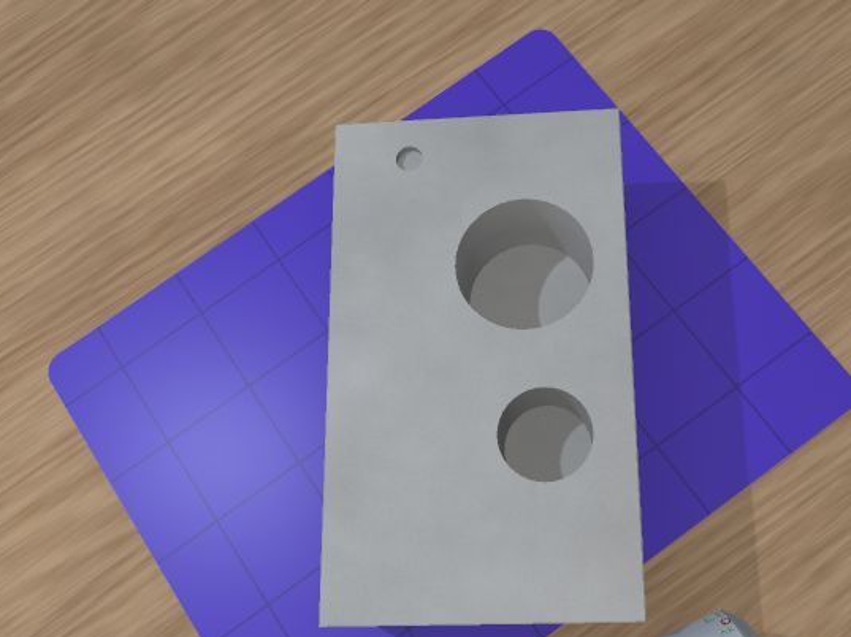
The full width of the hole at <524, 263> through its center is 4.9 cm.
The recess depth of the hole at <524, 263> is 4.3 cm.
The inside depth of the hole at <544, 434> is 3.1 cm.
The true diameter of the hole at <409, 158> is 1.0 cm.
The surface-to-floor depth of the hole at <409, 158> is 0.3 cm.
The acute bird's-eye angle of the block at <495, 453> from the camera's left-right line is 90 degrees.
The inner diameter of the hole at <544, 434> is 3.2 cm.
